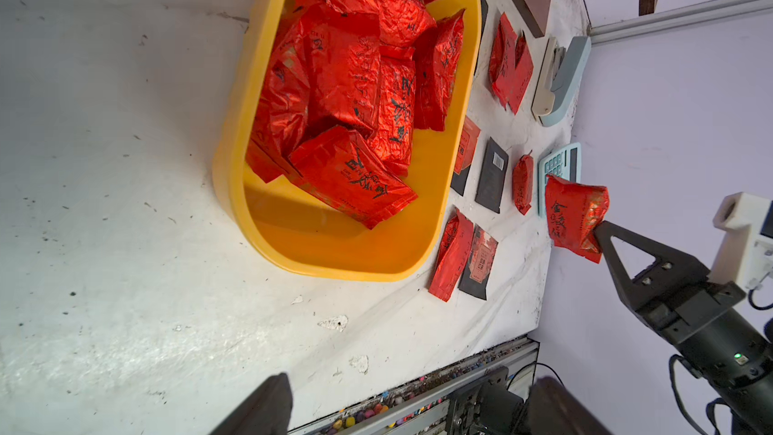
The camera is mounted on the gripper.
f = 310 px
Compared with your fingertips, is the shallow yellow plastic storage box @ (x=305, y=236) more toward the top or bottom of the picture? Top.
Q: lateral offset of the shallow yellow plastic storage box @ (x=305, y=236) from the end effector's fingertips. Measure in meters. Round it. Left: 0.08 metres.
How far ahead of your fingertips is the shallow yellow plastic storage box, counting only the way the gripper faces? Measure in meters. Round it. 0.13 metres.
